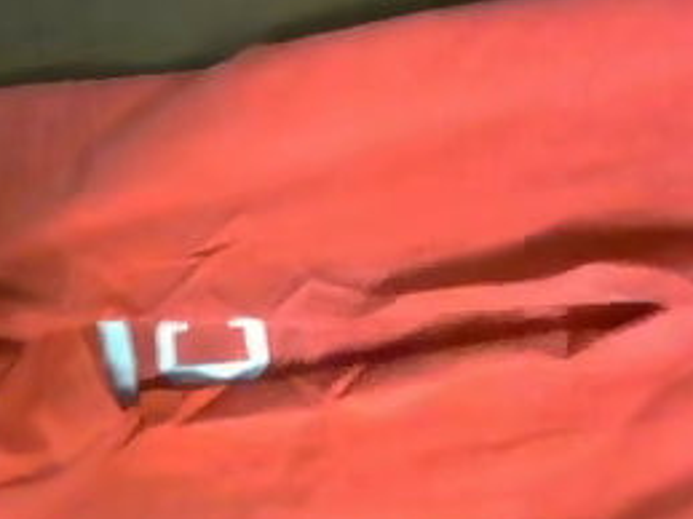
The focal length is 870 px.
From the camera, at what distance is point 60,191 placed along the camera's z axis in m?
0.379

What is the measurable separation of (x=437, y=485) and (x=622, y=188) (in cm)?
12.1

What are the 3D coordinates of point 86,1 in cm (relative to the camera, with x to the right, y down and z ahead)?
(-11.3, -11.2, 37.7)

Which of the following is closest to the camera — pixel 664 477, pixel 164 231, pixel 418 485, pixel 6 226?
pixel 664 477

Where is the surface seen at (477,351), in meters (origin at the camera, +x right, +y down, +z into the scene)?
(0.045, 0.033, 0.309)

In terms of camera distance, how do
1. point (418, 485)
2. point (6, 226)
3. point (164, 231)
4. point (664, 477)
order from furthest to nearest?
point (6, 226), point (164, 231), point (418, 485), point (664, 477)

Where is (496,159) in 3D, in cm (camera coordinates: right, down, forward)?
(5.1, -3.4, 31.0)

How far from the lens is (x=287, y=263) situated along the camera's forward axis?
33.8 cm

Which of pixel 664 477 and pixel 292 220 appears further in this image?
pixel 292 220

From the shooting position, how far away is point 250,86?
34.0 centimetres

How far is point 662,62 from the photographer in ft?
0.955

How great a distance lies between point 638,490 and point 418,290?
0.100 metres

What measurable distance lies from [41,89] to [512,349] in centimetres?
23.3

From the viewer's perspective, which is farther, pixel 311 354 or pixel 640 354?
pixel 311 354

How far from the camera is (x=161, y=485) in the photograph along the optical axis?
359mm

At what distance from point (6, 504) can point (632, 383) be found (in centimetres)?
27.7

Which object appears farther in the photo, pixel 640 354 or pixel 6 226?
pixel 6 226

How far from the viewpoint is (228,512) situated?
34.6 centimetres

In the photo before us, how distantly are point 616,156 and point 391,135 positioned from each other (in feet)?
0.253

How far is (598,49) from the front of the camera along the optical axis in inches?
11.76

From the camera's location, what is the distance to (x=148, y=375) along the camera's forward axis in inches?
14.23

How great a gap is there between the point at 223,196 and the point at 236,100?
0.124ft

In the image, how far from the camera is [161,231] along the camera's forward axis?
1.176 feet
